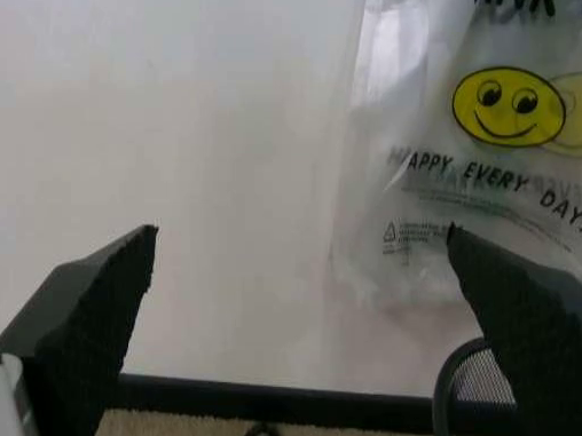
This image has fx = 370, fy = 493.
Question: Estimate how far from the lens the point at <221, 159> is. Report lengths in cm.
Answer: 44.2

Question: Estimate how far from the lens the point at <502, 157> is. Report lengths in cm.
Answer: 41.7

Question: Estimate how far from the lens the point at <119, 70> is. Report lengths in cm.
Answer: 40.8

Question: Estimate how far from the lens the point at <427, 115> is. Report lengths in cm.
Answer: 40.5

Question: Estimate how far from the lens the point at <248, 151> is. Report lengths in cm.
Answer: 44.1

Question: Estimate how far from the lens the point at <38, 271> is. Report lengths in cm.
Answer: 47.6

